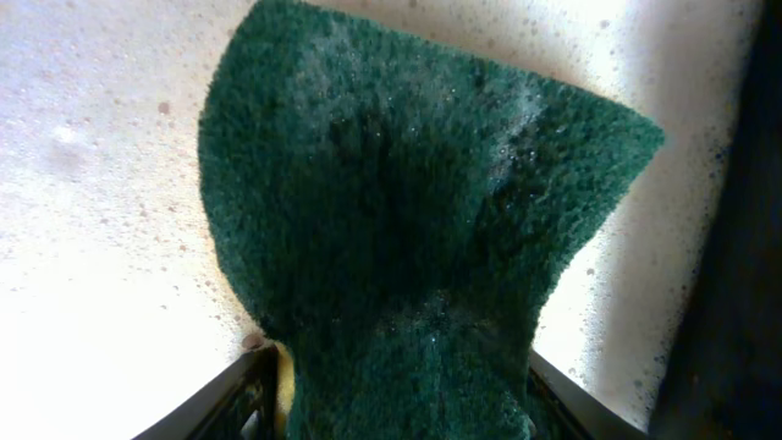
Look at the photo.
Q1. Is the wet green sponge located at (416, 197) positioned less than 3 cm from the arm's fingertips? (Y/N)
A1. N

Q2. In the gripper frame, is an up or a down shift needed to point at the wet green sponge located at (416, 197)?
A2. up

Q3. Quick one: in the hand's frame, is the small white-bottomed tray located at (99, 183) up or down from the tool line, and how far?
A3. 4.3 cm up

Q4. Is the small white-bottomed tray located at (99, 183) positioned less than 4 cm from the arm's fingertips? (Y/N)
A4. N

